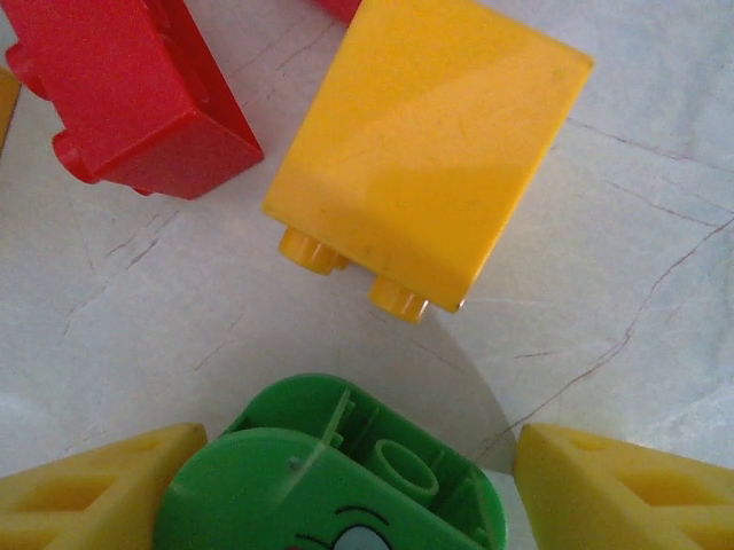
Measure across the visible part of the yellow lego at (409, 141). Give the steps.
Physical size ≈ 3.1 cm
Edge pixels: (317, 92), (518, 200)
Size in pixels = √((518 − 317)² + (200 − 92)²) = 228 px
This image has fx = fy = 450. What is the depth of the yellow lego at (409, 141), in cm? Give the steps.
Distance = focal length × physical size ÷ size in pixels = 450 × 3.1 ÷ 228 = 6.1 cm
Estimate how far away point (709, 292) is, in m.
0.087
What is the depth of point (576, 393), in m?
0.091
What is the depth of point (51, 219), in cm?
10.1
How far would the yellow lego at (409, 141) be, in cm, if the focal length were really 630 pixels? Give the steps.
Distance = focal length × physical size ÷ size in pixels = 630 × 3.1 ÷ 228 = 8.6 cm
